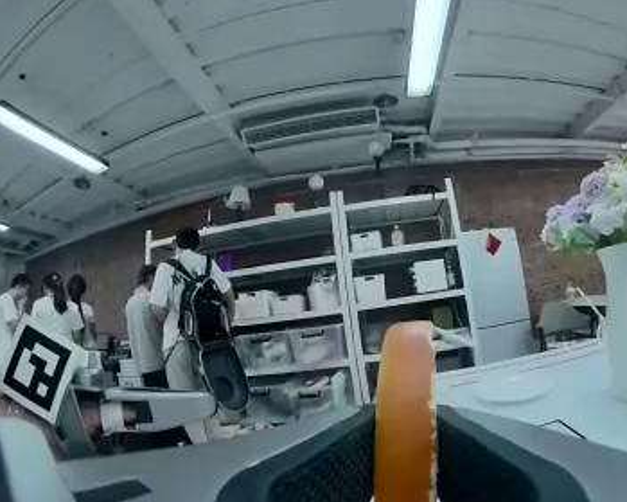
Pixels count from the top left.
At which pixel can you see the plate, and how far away, in feet?
column 512, row 389, 1.2 ft
Depth of point column 317, row 308 from the viewer?
7.5 ft.
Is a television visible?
Nope.
Given point column 356, row 283 and point column 498, row 128, return the one closer to the camera.
Point column 356, row 283.
